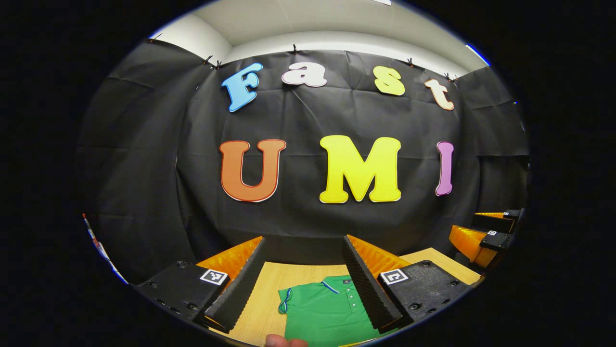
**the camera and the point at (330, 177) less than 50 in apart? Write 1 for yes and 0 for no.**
1

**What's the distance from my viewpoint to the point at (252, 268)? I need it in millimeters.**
Somewhere near 91 mm.

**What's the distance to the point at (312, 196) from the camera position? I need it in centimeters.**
Close to 55.2 cm.

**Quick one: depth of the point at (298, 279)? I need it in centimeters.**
Approximately 45.0 cm.

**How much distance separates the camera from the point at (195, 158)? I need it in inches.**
20.9 in from the camera.

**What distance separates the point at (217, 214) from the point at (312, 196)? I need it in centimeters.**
My estimate is 41.8 cm.

